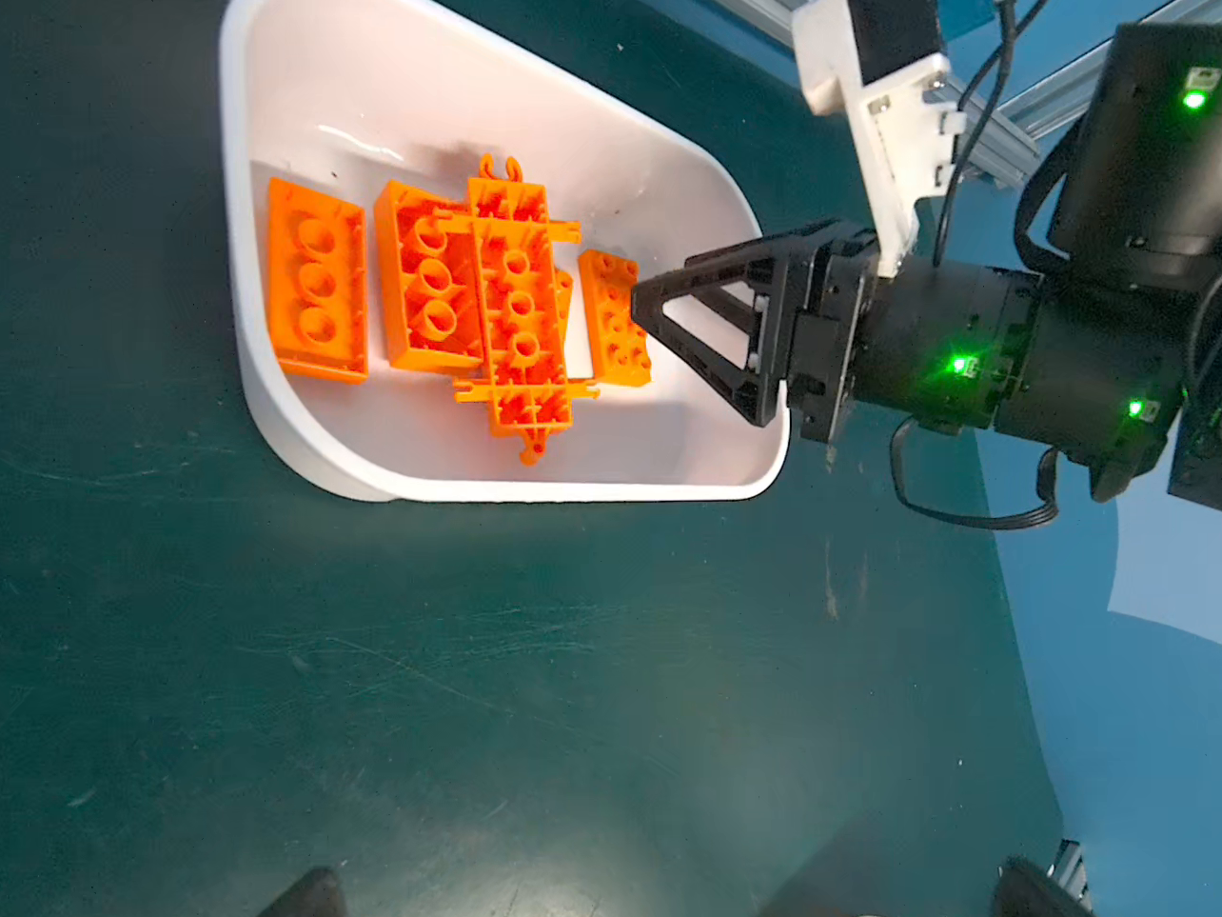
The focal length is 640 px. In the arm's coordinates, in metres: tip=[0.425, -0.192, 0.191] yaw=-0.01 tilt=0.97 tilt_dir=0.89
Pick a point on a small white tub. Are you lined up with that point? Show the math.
Small white tub: at (372, 89)
Going straight down, the gripper lands at: (317, 768)
Offset right in the image ≈ -0.018 m, after correcting for the viewing angle (in raw pixels, the point is right of the landing spot)
Offset up in the image ≈ 0.219 m
Image right, in the arm's axes = (cos(yaw), sin(yaw)) = (cos(-0.01), sin(-0.01)) = (1.000, -0.010)
Image up, in the arm's axes = (-sin(yaw), cos(yaw)) = (0.010, 1.000)
Move = offset right * image right + offset up * image up = -0.018 * (1.000, -0.010) + 0.219 * (0.010, 1.000) = (-0.016, 0.219) m
Goal = tip + move = (0.425, -0.192) + (-0.016, 0.219) = (0.409, 0.027) m
Distance to move = sqrt((-0.016)^2 + 0.219^2) = 0.220 m
Lined up (within 0.02 m)? 0.220 >= 0.02, so no
